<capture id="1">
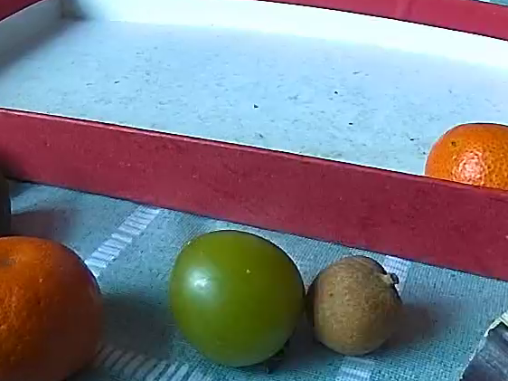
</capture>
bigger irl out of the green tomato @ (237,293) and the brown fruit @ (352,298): the green tomato
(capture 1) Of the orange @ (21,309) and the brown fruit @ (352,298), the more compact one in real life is the brown fruit.
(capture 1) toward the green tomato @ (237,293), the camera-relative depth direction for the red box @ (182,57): closer
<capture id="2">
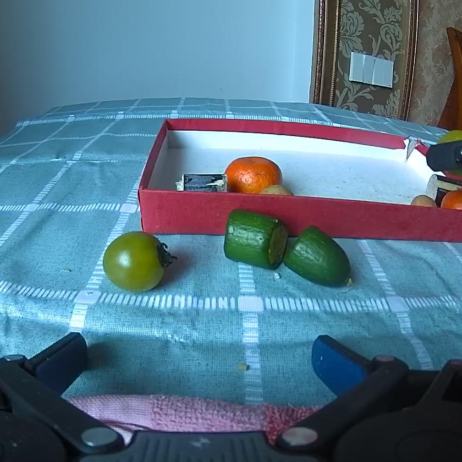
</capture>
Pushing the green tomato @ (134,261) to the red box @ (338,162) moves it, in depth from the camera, farther
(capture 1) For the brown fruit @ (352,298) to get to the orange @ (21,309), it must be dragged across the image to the left.
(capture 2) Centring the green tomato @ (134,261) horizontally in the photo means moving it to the right.
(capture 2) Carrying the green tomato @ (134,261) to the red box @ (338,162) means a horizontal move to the right in the frame.
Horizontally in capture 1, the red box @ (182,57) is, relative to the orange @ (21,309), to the right.
